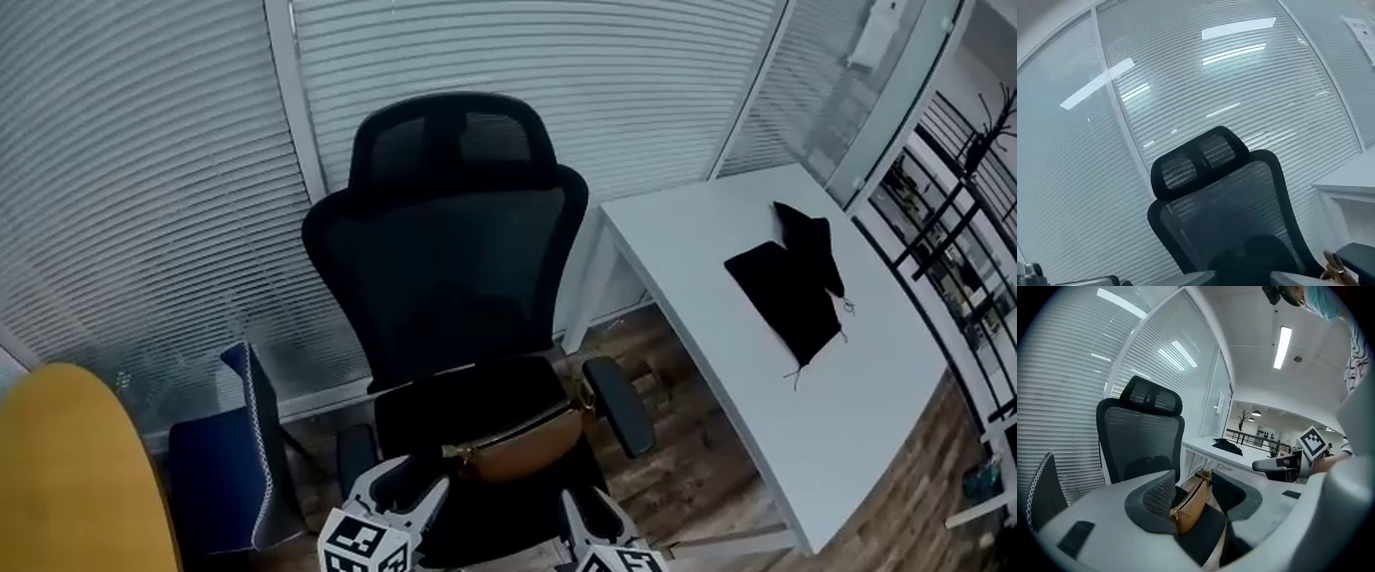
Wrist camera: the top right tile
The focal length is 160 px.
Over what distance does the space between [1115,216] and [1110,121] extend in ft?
1.455

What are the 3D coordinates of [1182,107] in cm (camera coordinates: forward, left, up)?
(78.2, 6.0, 16.2)

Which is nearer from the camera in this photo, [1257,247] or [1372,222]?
[1257,247]

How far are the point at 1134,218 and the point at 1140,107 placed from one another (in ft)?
1.646

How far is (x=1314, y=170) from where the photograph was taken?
2.161ft

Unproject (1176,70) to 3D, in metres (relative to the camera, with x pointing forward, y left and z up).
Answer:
(0.831, 0.102, 0.355)

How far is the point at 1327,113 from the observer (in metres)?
0.724

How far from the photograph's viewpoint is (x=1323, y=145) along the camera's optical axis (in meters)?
0.685

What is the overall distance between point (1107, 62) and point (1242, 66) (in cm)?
70.0

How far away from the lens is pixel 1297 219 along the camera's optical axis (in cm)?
61.1

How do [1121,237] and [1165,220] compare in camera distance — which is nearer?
[1165,220]

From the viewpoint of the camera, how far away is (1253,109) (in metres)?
0.755

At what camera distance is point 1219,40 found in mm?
860

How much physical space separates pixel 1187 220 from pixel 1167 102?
524 mm

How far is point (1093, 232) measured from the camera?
2.289ft

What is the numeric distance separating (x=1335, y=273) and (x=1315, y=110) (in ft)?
2.592

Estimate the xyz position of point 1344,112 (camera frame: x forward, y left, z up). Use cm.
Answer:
(71.8, -80.4, 23.2)

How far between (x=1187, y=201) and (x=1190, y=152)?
181 millimetres

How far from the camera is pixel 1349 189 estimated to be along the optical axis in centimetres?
39.2

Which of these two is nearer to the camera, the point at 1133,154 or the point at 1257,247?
the point at 1257,247

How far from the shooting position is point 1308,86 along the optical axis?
2.521ft
